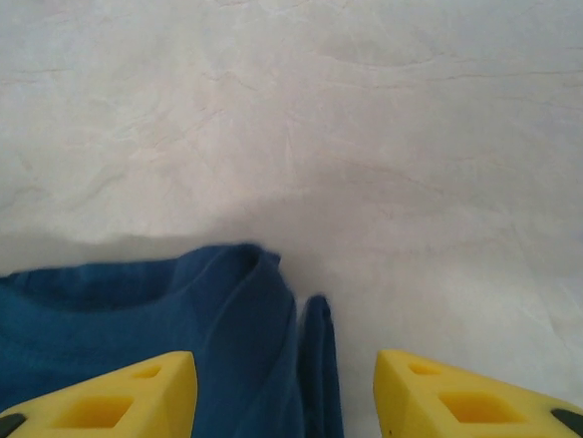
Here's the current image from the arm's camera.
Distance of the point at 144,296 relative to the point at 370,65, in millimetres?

140

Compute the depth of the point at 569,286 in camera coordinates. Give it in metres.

0.141

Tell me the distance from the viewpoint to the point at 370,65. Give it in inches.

6.7

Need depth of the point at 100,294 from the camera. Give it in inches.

6.7

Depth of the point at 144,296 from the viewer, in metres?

0.166

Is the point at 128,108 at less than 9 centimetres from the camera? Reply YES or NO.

NO

